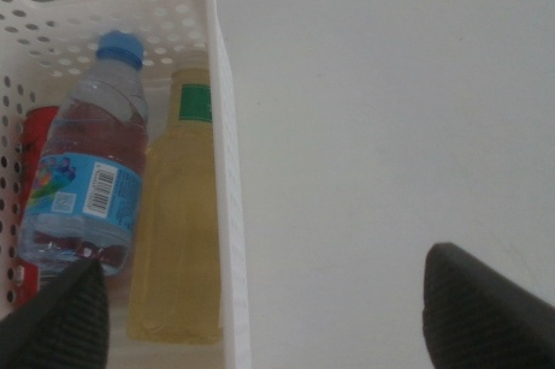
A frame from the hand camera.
Prompt: Need to align with the white holey basket at (1, 46): what's my horizontal and vertical correction? Report lengths in metres. No need to be exact. Count right and up as positive.
Response: [-0.17, 0.01]

Prompt: Give me the fingertip distance to the blue-labelled bottle at (81, 208). Report lengths in metres. No need to be exact.
Response: 0.21

Prompt: Give the lateral move that would center the gripper on the yellow tea bottle at (175, 280). Report lengths in metres. No need to be exact. Use signs: + is right.
Response: -0.05

Prompt: Camera-to-yellow tea bottle at (175, 280) range? Report lengths in metres. No need to be exact.
Response: 0.34

Prompt: What's the approach distance from the fingertips to the white holey basket at (1, 46)? Report lengths in metres. No need to be exact.
Response: 0.28

